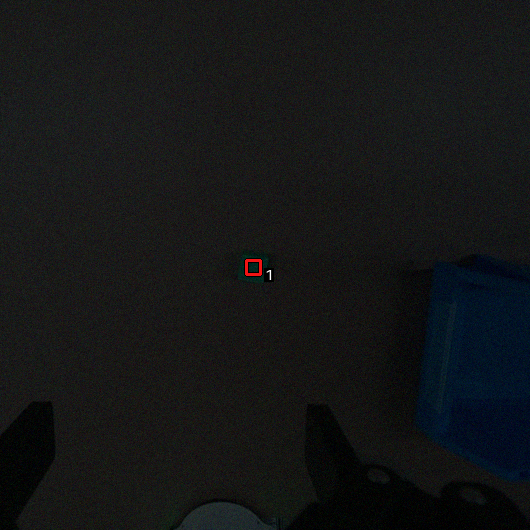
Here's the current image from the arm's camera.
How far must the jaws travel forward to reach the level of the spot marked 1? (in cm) Approximately 41.2 centimetres.
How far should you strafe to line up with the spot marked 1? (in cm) 7.0 centimetres to the right.
